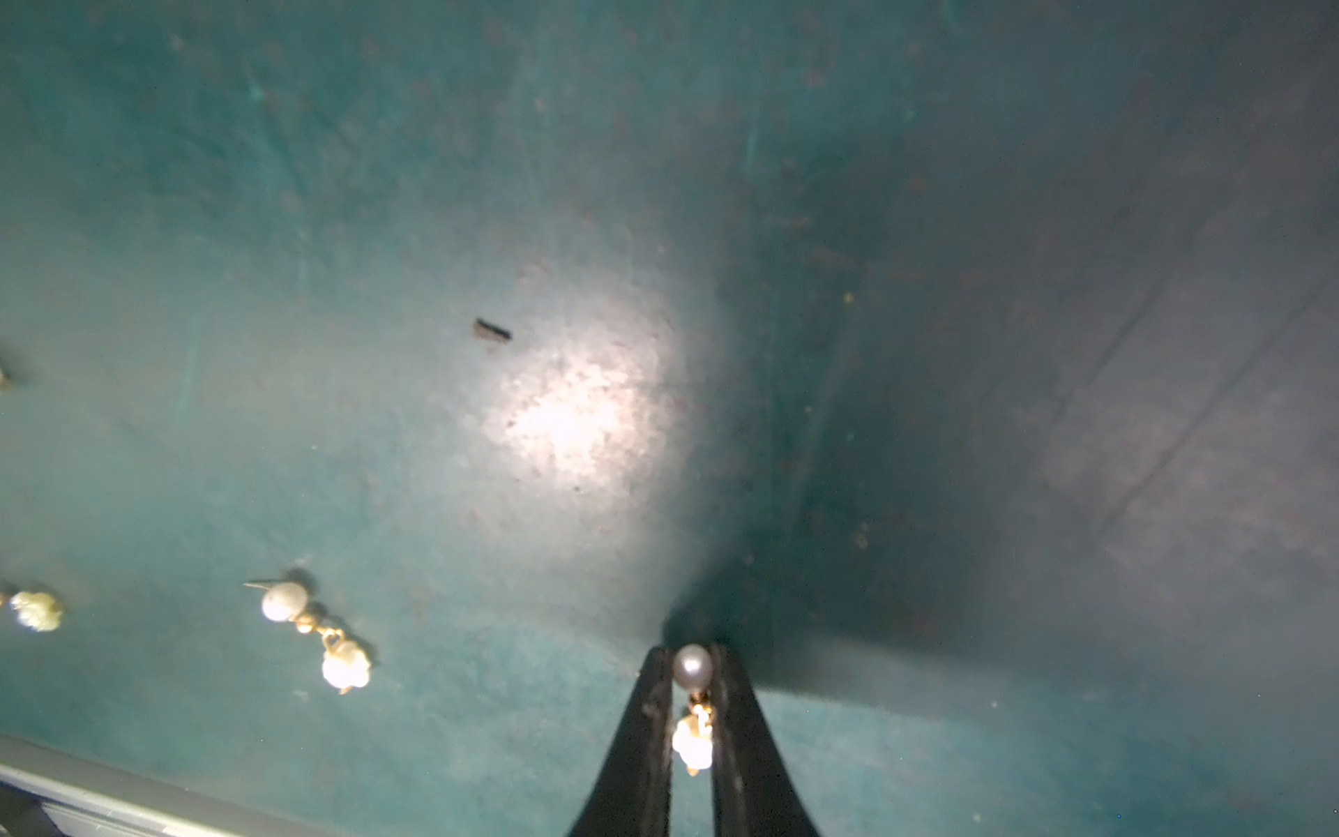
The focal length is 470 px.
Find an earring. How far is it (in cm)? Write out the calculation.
Location: (286, 605)
Edge pixels: (267, 582), (365, 685)
Size in the image = √((365 - 267)² + (685 - 582)²) = 142 px
True size ≈ 3.3 cm
Distance = focal length × true size / size in the image = 470 × 3.3 / 142 = 10.9 cm
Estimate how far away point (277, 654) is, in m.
0.13
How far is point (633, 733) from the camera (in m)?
0.07
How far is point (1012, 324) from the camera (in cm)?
6.5
